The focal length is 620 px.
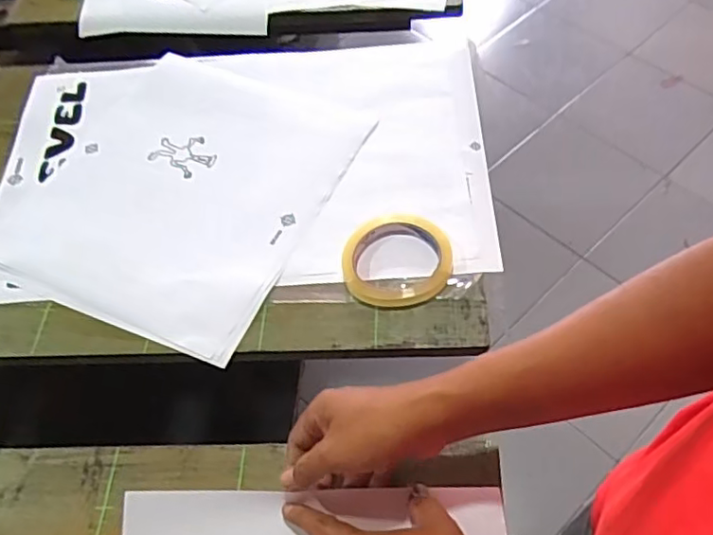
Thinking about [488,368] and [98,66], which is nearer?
[488,368]

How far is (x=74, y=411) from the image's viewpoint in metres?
1.168

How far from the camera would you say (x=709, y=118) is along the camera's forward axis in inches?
73.16

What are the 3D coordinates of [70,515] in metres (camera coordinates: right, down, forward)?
(-0.214, 0.187, 0.472)

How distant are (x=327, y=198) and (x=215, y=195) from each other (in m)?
0.115

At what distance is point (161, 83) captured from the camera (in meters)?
0.737

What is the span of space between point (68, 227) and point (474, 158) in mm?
412

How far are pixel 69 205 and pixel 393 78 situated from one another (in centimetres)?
36.9

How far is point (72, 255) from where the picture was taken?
0.622 m

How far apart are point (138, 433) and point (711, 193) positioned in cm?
162.6

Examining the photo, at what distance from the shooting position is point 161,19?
82.3cm

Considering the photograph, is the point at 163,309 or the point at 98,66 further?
the point at 98,66

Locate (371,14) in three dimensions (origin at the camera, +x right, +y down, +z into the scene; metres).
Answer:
(0.022, -0.317, 0.802)

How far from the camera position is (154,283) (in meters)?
0.594

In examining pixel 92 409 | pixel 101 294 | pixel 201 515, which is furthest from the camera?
pixel 92 409

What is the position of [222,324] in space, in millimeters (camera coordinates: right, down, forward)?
(-118, 52, 560)

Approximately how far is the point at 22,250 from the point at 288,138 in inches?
11.08

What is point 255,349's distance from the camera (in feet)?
1.773

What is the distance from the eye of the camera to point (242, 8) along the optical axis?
2.681 feet

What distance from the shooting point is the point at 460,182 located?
623mm

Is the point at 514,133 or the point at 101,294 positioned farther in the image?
the point at 514,133

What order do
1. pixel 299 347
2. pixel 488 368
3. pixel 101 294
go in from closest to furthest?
pixel 488 368 < pixel 299 347 < pixel 101 294

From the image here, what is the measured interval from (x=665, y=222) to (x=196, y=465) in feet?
5.197
